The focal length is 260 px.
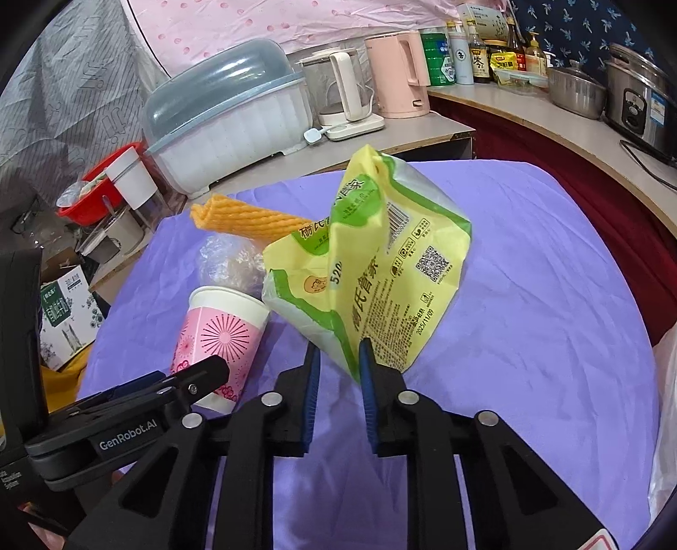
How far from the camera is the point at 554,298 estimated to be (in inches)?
6.37

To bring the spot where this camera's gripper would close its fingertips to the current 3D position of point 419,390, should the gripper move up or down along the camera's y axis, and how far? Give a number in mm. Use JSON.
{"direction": "down", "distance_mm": 31}

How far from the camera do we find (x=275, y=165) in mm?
523

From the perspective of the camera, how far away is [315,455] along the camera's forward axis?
0.456 ft

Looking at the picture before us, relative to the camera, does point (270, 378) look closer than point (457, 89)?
Yes

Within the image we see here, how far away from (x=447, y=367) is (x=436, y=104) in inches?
28.54

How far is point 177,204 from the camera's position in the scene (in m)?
0.55

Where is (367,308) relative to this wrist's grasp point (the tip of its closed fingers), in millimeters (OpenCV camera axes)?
(14, -23, 12)

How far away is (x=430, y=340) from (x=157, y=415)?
0.17 m

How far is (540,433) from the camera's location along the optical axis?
108 mm

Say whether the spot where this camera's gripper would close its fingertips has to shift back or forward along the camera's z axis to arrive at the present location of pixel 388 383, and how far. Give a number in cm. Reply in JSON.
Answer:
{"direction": "back", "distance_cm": 4.1}

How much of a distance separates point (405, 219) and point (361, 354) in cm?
10.1

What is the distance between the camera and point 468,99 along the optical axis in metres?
0.45

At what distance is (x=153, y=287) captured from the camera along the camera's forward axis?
11.48 inches

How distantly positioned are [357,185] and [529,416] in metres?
0.18

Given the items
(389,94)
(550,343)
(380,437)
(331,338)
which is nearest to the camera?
(380,437)

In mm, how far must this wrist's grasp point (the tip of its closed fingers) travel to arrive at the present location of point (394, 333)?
44

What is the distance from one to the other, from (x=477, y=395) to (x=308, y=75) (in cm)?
68.3

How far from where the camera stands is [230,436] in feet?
0.21

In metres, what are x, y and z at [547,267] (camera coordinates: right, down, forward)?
(0.186, -0.015, 0.181)

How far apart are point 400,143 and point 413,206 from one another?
14.66 inches

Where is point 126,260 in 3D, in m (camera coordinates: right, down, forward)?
(-0.518, -0.058, 0.477)

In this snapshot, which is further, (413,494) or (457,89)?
(457,89)

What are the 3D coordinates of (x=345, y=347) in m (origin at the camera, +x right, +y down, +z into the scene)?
(0.002, 0.030, 0.120)

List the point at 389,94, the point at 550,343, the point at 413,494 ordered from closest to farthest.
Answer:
the point at 413,494, the point at 550,343, the point at 389,94

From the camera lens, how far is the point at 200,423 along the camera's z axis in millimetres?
62
